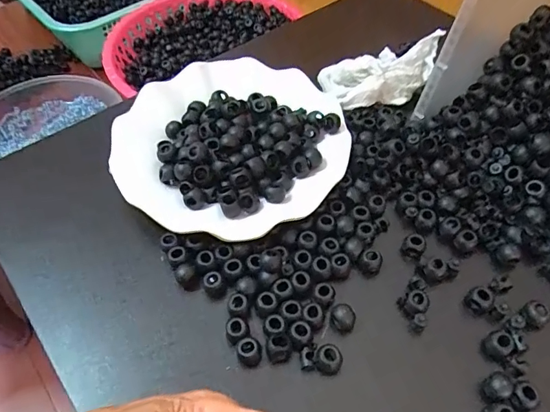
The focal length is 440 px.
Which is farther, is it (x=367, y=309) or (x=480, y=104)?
(x=480, y=104)

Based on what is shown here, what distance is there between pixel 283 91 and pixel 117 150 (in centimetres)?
14.6

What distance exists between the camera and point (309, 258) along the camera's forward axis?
0.297m

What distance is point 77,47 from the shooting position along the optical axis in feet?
2.626

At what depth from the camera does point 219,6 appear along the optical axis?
720mm

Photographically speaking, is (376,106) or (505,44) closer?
(505,44)

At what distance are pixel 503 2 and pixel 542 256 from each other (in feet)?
0.572

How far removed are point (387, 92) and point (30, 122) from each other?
0.586 m

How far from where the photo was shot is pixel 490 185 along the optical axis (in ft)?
1.042

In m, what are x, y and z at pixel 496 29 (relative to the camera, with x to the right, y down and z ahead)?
(0.157, -0.126, 0.315)

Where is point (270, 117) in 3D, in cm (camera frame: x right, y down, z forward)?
(-0.3, -7.0, 35.3)

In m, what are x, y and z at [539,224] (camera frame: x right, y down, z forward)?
(0.183, 0.013, 0.306)

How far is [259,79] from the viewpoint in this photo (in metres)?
0.385

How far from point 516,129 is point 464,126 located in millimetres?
35

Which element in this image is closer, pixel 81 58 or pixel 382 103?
pixel 382 103

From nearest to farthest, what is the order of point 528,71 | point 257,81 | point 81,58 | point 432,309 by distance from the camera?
point 432,309 → point 528,71 → point 257,81 → point 81,58

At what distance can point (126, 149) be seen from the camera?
1.123 ft

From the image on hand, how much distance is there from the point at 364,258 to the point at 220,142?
13.6cm

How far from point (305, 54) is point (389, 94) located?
15.1 centimetres

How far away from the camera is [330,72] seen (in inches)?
15.95

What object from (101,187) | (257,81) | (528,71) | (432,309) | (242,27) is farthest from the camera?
(242,27)

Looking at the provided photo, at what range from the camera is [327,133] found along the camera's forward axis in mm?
351

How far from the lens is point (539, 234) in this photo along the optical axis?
1.004 ft
